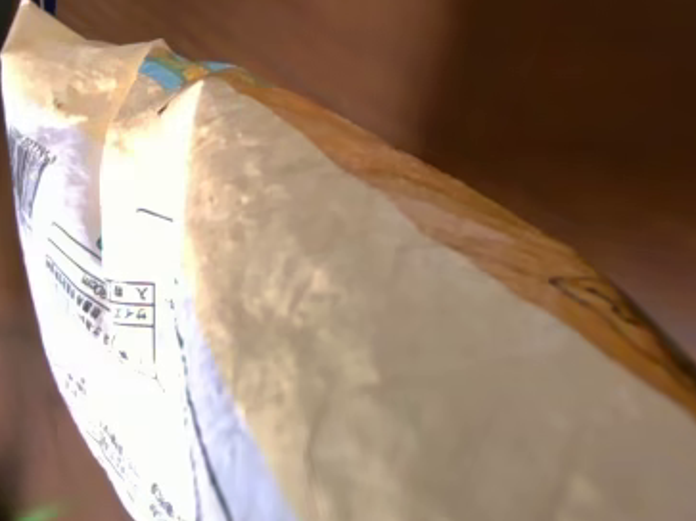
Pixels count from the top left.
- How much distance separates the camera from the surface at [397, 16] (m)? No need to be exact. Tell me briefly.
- Somewhere near 0.25 m.
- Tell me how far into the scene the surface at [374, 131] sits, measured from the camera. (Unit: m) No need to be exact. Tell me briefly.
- Close to 0.26 m.
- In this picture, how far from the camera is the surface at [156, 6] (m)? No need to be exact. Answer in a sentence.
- I'd estimate 0.34 m.
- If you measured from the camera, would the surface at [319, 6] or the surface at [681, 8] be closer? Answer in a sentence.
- Pretty sure it's the surface at [681, 8].
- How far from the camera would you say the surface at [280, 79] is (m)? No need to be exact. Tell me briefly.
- Close to 0.29 m.
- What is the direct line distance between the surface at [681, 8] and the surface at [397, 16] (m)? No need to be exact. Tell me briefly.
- Around 0.10 m.
